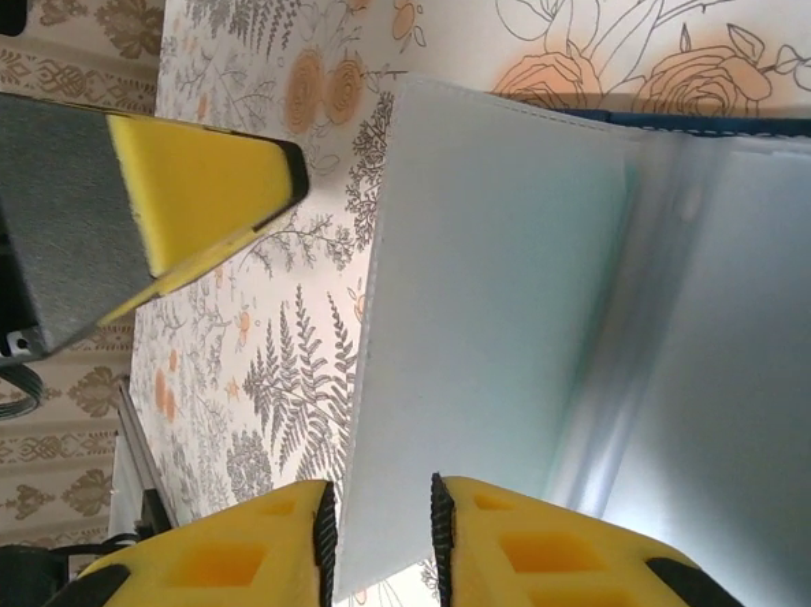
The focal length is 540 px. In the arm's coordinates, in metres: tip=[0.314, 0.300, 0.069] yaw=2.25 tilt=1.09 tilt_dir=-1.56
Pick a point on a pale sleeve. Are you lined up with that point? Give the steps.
Pale sleeve: pixel (483, 315)
Where the gripper would land if it went straight down: (413, 497)
Error right in the picture ≈ 0.011 m
Error up in the picture ≈ 0.032 m
Picture right, in the arm's axes = (cos(yaw), sin(yaw)) = (cos(2.25), sin(2.25)) = (-0.628, 0.778)
Picture up, in the arm's axes = (-sin(yaw), cos(yaw)) = (-0.778, -0.628)
Move = error right × picture right + error up × picture up = 0.011 × (-0.628, 0.778) + 0.032 × (-0.778, -0.628) = (-0.032, -0.012) m
New position = tip + move = (0.314, 0.300) + (-0.032, -0.012) = (0.282, 0.288) m
Distance to move = √((-0.032)² + (-0.012)²) = 0.034 m
Lined up (within 0.02 m)? 0.034 ≥ 0.02, so no
